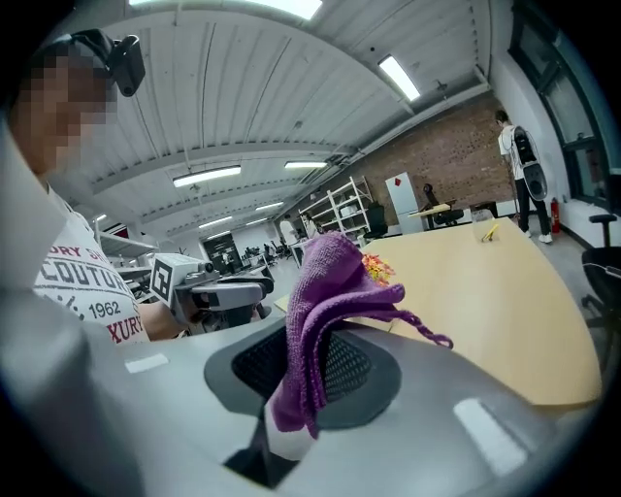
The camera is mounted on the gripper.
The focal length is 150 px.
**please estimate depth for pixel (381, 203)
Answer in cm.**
397.6 cm

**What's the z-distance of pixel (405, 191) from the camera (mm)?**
2800 mm

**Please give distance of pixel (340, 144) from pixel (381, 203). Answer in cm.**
207.6 cm

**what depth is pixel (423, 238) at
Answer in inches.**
30.7 in

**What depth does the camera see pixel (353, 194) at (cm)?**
450.4 cm

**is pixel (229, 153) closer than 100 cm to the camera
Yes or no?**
no

